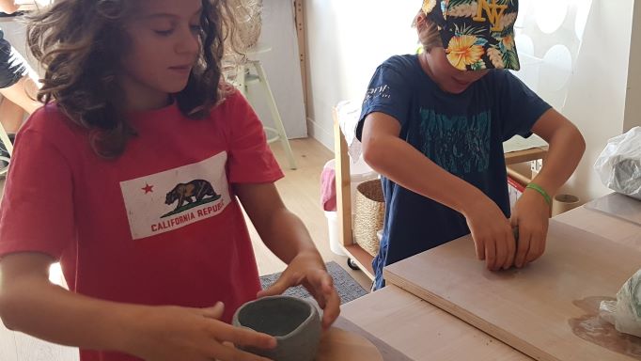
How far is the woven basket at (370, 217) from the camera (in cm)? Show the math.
Opposite edges: (375, 179), (371, 256)
True size: about 25.8 cm
Size in pixels = sqrt((375 - 371)^2 + (256 - 179)^2) = 77 px
Focal length: about 600 px
Depth = focal length * true size / size in pixels = 600 * 25.8 / 77 = 201.0 cm
